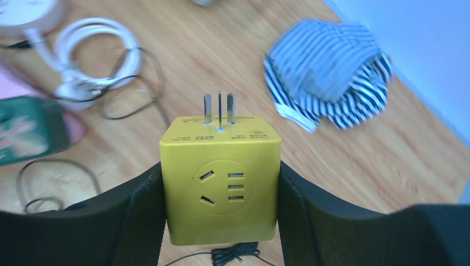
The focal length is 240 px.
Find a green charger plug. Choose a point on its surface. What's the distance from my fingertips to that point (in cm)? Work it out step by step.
Where the fingertips would meet: at (223, 163), depth ~ 14.9 cm
Green charger plug: at (35, 138), depth ~ 20.8 cm
Ahead = object depth - fingertip depth = 20.8 - 14.9 = 5.9 cm
Right of the fingertips ~ -16.9 cm
Down from the fingertips ~ -1.4 cm
Total distance = sqrt(ahead**2 + right**2 + down**2) = sqrt(5.9**2 + (-16.9)**2 + (-1.4)**2) = 18.0 cm
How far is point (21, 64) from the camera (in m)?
0.295
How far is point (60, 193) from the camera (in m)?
0.281
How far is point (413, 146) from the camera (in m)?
0.433
